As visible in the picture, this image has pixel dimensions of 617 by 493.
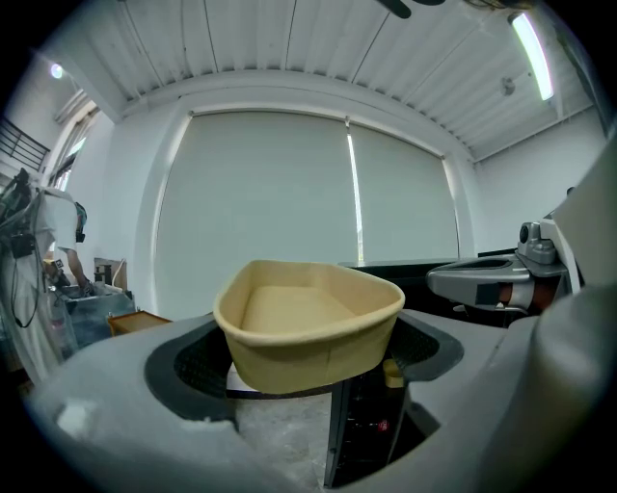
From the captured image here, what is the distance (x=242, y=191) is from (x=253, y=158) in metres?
0.325

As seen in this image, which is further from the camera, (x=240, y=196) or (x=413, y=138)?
(x=413, y=138)

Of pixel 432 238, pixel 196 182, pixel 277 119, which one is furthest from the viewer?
pixel 432 238

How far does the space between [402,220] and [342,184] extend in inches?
28.93

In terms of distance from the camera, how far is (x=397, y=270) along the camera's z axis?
0.209m

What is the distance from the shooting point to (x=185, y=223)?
3.159 feet

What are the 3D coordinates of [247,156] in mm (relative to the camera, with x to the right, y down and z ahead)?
(-552, -770, 1104)

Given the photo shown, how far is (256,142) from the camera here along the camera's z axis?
1131 millimetres

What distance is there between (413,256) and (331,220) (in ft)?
3.230

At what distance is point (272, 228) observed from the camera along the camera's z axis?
1.099 m

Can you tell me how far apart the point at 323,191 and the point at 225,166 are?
0.885 m

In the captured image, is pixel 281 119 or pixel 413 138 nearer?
pixel 281 119

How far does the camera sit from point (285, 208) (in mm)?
1133

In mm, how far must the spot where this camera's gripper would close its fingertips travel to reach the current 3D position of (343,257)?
1118

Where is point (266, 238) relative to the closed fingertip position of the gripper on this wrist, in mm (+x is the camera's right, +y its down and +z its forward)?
(-343, -98, 974)

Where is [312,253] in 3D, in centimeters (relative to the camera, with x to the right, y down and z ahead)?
(1.9, 7.6, 114.5)

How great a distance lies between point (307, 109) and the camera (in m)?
1.209

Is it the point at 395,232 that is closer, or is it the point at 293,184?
the point at 293,184

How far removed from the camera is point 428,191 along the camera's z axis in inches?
59.46

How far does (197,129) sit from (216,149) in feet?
1.405

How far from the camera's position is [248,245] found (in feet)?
3.453

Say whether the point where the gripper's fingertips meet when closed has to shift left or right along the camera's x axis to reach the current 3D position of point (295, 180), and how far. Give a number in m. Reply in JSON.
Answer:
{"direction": "left", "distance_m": 0.135}

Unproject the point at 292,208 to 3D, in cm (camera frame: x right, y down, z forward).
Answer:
(-14.4, -28.8, 114.4)

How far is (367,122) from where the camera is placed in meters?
1.348

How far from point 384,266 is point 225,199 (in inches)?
47.87

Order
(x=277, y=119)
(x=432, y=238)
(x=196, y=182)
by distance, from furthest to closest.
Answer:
(x=432, y=238), (x=277, y=119), (x=196, y=182)
